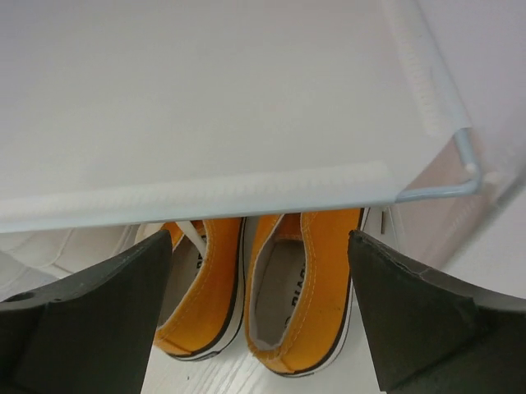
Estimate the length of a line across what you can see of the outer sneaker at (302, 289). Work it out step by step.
Actual size ~ 6.2 cm
Endpoints: (246, 283), (349, 295)
Size in the image = sqrt((349 - 246)**2 + (295 - 283)**2) = 104 px
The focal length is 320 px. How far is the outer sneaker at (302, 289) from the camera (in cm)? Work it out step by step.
Depth = focal length * actual size / size in the image = 320 * 6.2 / 104 = 19.1 cm
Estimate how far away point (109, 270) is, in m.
0.095
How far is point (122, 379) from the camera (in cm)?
9.6
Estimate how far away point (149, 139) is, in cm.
13.8
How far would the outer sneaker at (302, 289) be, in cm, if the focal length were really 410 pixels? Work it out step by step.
Depth = focal length * actual size / size in the image = 410 * 6.2 / 104 = 24.4 cm
